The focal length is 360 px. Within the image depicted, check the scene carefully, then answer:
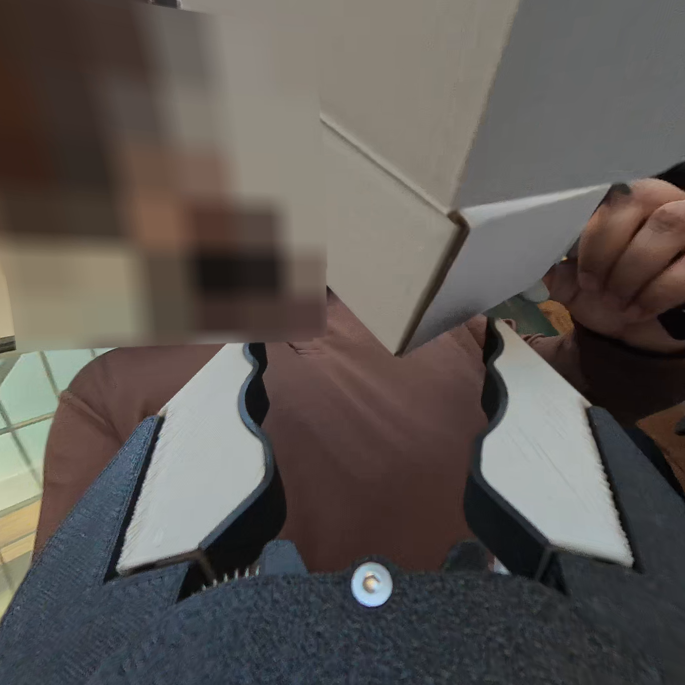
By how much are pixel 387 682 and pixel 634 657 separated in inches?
1.23

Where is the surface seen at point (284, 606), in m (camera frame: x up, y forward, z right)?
(-0.036, 0.049, -0.007)

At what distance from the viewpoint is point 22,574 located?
1.670 m

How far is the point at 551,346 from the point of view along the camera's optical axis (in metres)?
0.347

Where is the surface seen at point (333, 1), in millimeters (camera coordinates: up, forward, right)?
(77, 85, -1)

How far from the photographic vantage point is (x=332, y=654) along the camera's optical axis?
43mm

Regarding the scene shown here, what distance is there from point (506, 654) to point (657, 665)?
21mm

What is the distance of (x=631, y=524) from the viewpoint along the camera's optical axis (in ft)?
0.189

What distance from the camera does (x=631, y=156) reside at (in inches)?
4.35

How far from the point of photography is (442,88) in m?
0.071

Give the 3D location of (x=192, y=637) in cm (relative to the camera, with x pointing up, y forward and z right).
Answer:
(-3.8, 4.7, -1.9)

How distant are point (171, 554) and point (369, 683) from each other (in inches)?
1.46

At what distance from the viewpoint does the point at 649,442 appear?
0.893m

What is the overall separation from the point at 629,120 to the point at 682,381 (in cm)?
23.8

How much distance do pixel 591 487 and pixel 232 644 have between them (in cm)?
6.7

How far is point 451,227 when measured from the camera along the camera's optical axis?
84 mm

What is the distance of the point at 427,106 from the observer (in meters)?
0.076
